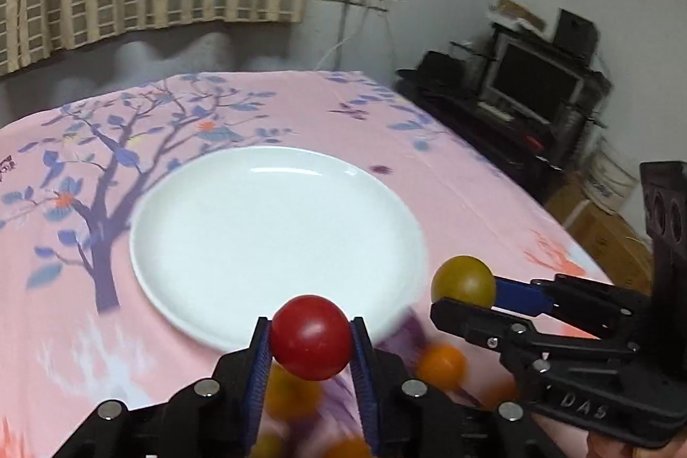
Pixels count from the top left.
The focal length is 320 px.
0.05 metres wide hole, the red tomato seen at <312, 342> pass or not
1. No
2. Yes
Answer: 2
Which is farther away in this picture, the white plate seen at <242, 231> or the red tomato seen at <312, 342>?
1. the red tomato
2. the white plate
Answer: 2
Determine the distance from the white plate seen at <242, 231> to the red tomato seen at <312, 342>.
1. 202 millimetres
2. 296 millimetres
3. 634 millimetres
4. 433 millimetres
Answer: 1
